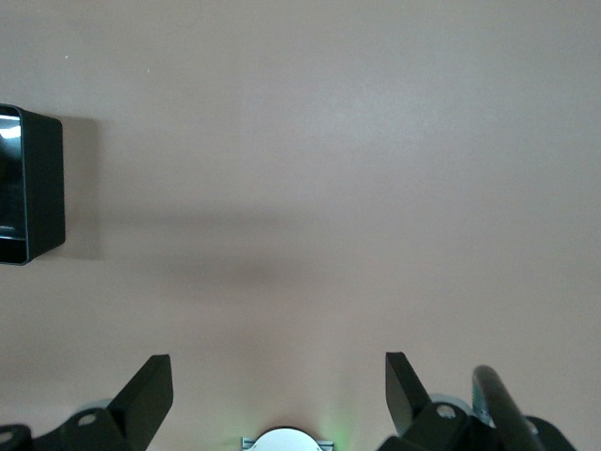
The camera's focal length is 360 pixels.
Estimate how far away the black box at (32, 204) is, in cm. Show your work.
Actual size ≈ 22.4 cm
Opposite edges: (32, 113), (32, 258)
Size in the image = 258 - 113 = 145 px
Depth = focal length × actual size / size in the image = 360 × 22.4 / 145 = 55.6 cm
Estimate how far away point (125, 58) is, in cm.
60.1
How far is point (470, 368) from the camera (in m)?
0.687
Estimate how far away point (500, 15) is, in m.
0.572
